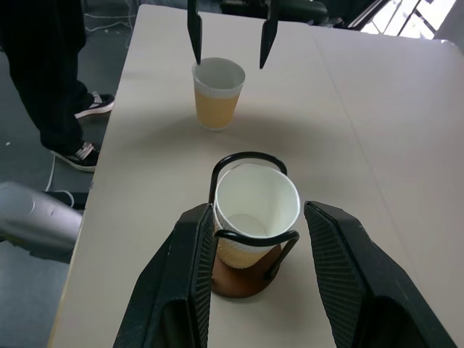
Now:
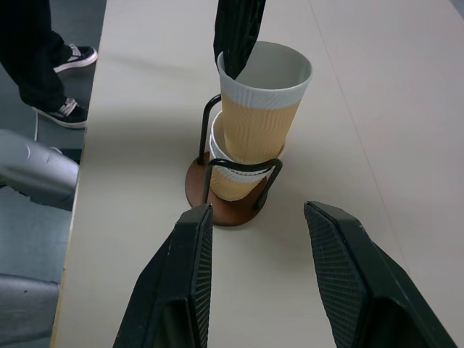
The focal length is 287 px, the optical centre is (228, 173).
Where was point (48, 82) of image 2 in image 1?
[68, 127]
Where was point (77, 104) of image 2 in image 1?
[93, 148]
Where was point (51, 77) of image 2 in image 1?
[72, 123]
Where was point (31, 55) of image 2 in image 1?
[54, 103]
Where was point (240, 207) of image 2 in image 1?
[249, 278]
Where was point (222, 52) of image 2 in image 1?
moved
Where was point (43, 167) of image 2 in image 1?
[46, 221]
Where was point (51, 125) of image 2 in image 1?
[67, 168]
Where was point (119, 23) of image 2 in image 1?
[133, 78]
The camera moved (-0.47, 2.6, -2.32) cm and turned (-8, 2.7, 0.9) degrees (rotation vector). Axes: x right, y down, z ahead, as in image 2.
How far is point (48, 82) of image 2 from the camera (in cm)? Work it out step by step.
In image 1: (68, 127)
Lens distortion: small
Without the rotation = (68, 127) rotated by (8, -2.7, -0.9) degrees = (43, 86)
Parallax in x = 43 - 48 = -5 px, too small to triangulate
Estimated depth ≈ 108.7 cm
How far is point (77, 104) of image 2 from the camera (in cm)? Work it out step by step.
In image 1: (93, 148)
Lens distortion: small
Without the rotation = (93, 148) rotated by (8, -2.7, -0.9) degrees = (72, 108)
Parallax in x = 72 - 77 = -5 px, too small to triangulate
Estimated depth ≈ 120.6 cm
